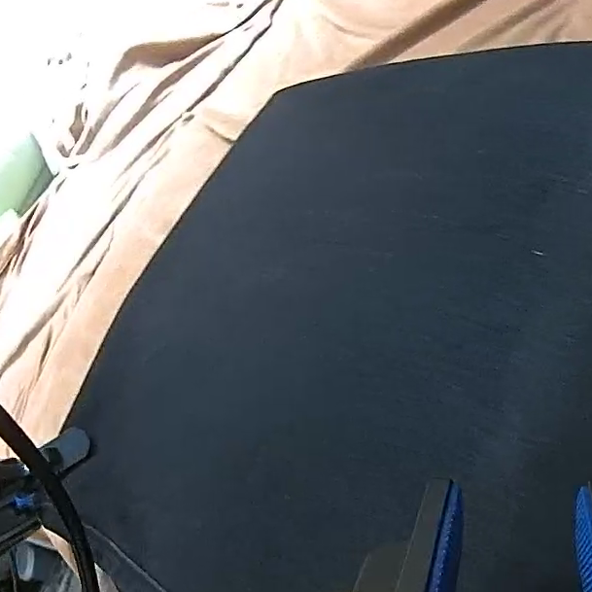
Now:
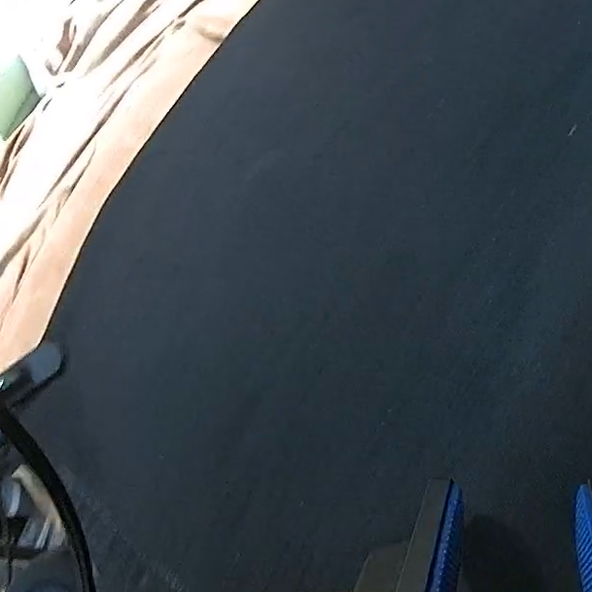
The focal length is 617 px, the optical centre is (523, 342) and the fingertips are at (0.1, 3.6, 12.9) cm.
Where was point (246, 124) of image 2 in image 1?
[261, 232]
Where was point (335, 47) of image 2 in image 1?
[337, 165]
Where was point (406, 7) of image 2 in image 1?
[397, 132]
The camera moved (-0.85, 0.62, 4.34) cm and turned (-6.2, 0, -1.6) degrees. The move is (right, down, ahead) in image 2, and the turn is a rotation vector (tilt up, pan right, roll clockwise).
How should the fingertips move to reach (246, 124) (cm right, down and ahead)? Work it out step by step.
Same point in image 1: (261, 232)
Lens distortion: too large to triangulate
Estimated depth ≈ 23.6 cm
Right of the camera ≈ -12.0 cm
Down from the camera ≈ -9.5 cm
From the fingertips = (right, down, depth) - fingertips = (-12.0, -9.5, 23.6) - (0.1, 3.6, 12.9) = (-12.1, -13.1, 10.7) cm
Would the fingertips close on that exact spot? no
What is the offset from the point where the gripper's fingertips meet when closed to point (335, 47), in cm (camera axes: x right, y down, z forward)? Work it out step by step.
Same point in image 1: (337, 165)
Lens distortion: too large to triangulate
Estimated depth ≈ 23.2 cm
Right of the camera ≈ -8.0 cm
Down from the camera ≈ -12.6 cm
From the fingertips = (right, down, depth) - fingertips = (-8.0, -12.6, 23.2) - (0.1, 3.6, 12.9) = (-8.1, -16.2, 10.3) cm
Would the fingertips close on that exact spot? no
